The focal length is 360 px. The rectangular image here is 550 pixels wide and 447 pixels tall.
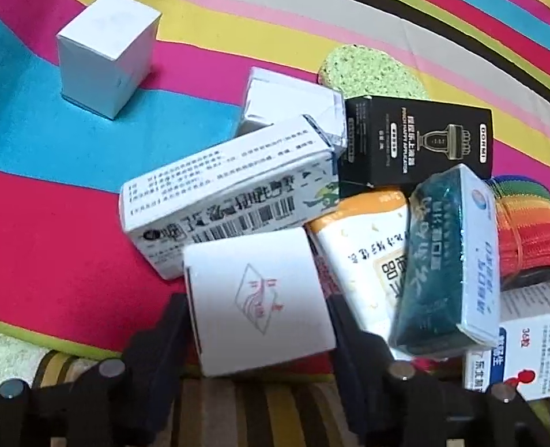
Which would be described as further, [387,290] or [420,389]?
[387,290]

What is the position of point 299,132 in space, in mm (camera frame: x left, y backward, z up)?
(-8, -116, 30)

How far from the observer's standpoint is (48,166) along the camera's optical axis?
136 millimetres

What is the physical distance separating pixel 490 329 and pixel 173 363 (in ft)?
0.32

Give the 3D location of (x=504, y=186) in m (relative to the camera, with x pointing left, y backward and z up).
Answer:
(-0.117, -0.152, 0.018)

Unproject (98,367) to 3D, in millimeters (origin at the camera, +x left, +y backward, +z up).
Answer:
(43, -74, -36)

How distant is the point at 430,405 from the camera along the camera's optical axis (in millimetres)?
65

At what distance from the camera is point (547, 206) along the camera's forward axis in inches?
5.45

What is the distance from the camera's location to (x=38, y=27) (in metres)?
0.13

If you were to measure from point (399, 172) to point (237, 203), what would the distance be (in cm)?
7.5

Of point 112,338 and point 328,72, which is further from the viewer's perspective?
point 328,72

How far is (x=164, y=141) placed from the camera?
6.28 inches

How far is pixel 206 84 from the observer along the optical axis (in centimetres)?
18.0

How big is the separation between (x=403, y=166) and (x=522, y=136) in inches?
8.53

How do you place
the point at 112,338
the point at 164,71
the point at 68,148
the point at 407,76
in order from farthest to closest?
the point at 407,76, the point at 164,71, the point at 68,148, the point at 112,338

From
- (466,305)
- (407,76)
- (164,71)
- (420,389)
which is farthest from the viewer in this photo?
(407,76)

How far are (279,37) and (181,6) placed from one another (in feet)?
0.23

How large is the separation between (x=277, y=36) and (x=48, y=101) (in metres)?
0.15

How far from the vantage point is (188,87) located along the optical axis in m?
0.18

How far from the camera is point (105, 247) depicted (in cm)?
13.2

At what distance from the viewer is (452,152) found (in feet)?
0.49

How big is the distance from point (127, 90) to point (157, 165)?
0.133 ft

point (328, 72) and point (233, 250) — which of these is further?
point (328, 72)
